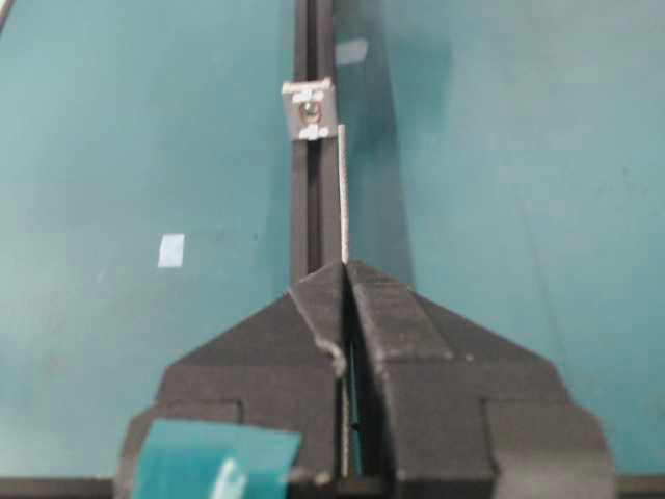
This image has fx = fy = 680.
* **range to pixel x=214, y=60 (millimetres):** 378
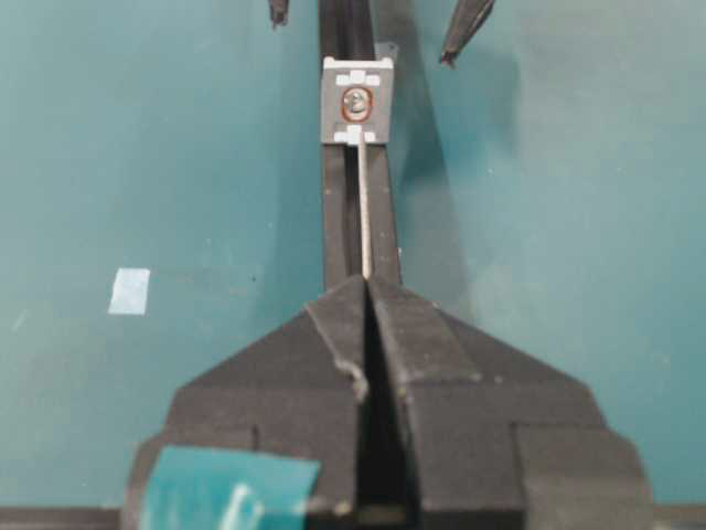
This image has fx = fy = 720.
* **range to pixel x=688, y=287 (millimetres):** 234
